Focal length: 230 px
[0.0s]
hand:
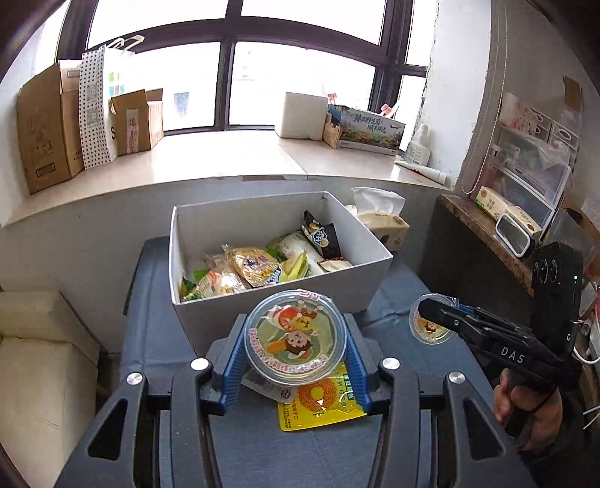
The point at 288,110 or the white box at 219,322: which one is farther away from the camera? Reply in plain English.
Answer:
It would be the point at 288,110.
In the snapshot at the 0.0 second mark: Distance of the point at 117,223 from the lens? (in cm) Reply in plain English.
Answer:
Somewhere near 39.2 cm.
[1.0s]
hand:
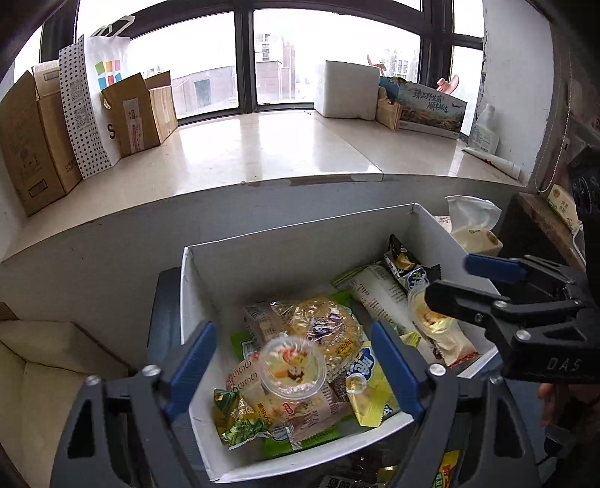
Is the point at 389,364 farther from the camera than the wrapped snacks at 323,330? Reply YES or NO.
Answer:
NO
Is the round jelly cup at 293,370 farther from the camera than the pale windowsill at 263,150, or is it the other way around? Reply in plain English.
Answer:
I'd go with the pale windowsill.
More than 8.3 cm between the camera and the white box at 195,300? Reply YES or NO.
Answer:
YES
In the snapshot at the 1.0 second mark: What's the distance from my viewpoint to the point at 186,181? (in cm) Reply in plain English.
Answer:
Around 29.3 cm.
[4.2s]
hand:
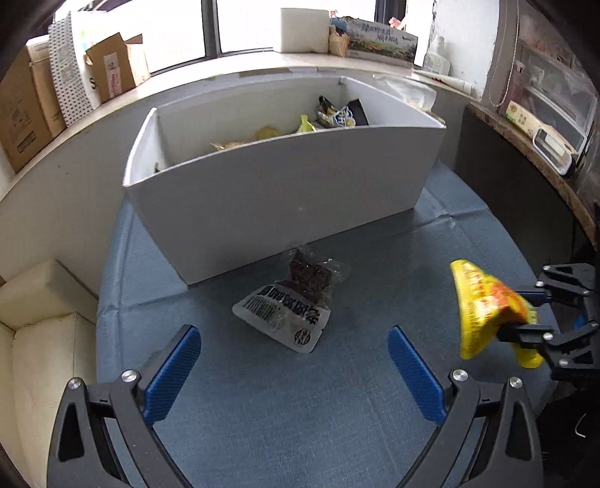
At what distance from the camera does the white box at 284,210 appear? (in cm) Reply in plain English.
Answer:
About 18.0 cm from the camera.
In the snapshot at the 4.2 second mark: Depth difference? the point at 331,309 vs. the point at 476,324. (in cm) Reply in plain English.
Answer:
7.2 cm, approximately.
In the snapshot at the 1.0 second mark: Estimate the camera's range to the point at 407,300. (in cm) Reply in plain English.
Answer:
Somewhere near 25.0 cm.
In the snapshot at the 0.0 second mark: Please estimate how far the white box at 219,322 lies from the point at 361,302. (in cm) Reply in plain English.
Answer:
They're about 22.0 cm apart.
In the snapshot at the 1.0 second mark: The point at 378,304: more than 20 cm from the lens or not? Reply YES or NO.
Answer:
YES
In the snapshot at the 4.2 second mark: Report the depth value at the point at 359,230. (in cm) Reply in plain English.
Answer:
Somewhere near 24.3 cm.
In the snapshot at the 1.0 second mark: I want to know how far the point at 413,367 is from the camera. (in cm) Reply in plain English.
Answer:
Approximately 7.2 cm.
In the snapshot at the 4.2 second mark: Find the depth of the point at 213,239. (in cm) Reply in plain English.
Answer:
About 17.1 cm.
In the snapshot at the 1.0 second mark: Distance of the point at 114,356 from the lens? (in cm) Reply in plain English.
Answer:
55.1 cm.
